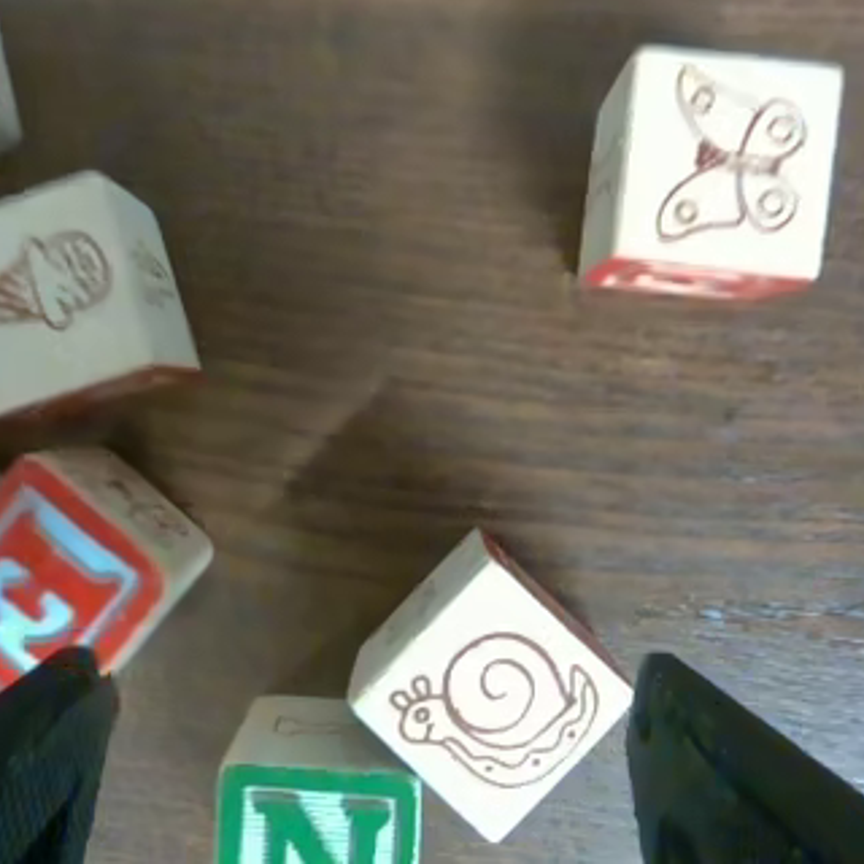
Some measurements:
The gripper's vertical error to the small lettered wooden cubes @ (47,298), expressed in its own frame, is 1.1 in up.
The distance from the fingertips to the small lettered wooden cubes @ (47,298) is 2.9 in.
